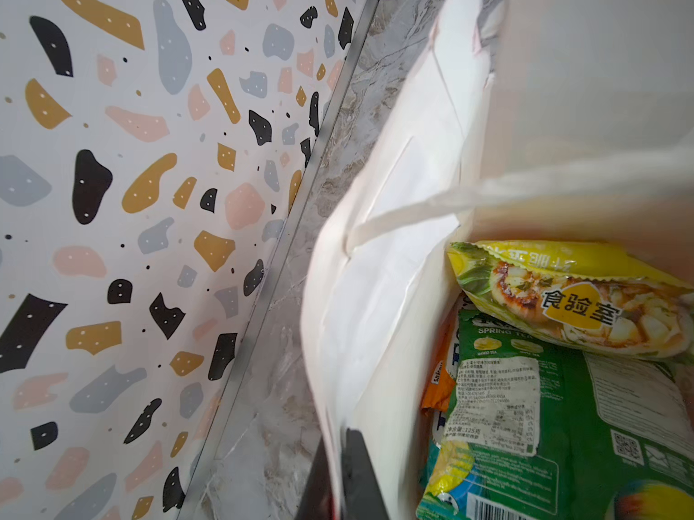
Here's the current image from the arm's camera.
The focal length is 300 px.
| viewer distance to the green packet at (577, 438) | 14.7 cm. |
| the surface at (558, 469) z distance from camera | 14.0 cm. |
| farther from camera (the surface at (349, 434) vs the yellow packet at (577, 296)) | The yellow packet at (577, 296). |
| farther object (the surface at (508, 495) | the orange packet at (437, 390)) | The orange packet at (437, 390). |
| the surface at (305, 428) distance from viewpoint | 31.0 cm. |
| closest to lens, the surface at (91, 147) or the surface at (164, 409) | The surface at (91, 147). |
| 3D dist the surface at (349, 434) to the surface at (315, 84) | 47.0 cm. |
| the surface at (315, 84) z-depth | 45.5 cm. |
